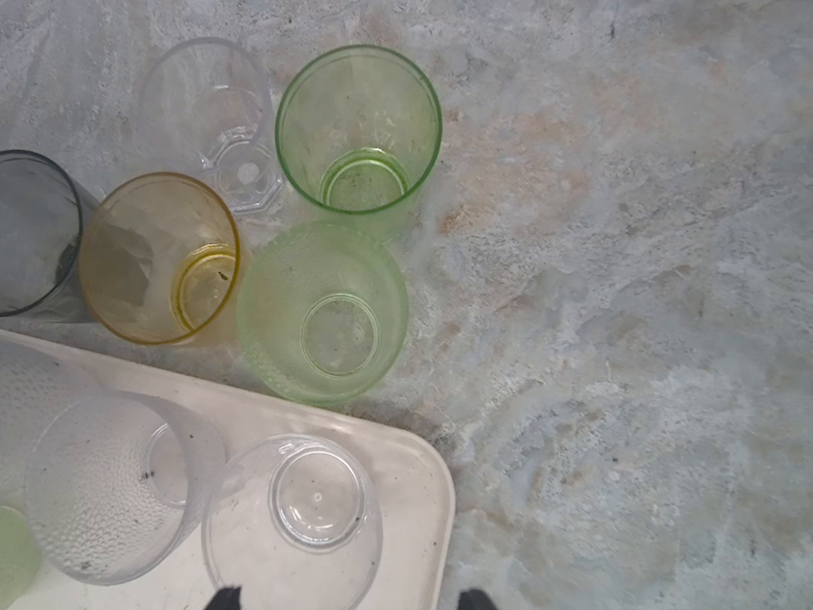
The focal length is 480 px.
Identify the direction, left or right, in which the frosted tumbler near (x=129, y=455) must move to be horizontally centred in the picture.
Right.
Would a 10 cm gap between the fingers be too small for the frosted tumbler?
No.
